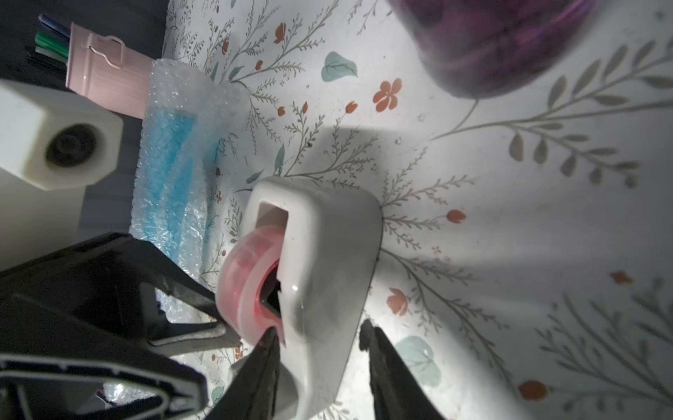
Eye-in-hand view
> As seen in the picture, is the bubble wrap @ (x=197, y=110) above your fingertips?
yes
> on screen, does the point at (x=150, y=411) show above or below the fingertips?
below
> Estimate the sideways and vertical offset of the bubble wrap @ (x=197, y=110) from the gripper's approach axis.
left 4.9 in / up 2.5 in
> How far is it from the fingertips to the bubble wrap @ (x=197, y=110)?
~8.8 in
